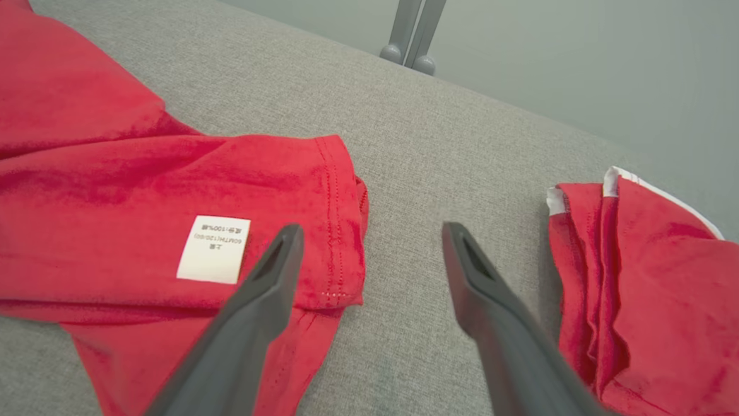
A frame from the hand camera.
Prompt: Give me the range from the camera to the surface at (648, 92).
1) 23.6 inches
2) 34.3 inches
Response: 1)

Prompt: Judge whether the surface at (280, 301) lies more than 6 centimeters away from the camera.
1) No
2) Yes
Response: 2)

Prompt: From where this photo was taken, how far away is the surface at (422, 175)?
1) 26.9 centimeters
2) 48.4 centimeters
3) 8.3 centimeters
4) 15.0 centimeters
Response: 1)

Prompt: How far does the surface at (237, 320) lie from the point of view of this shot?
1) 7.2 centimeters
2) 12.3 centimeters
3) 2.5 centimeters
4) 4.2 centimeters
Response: 1)

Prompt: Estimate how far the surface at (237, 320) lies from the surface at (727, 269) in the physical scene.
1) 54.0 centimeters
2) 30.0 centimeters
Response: 2)

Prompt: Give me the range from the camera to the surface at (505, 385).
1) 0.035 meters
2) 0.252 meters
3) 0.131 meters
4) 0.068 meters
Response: 4)

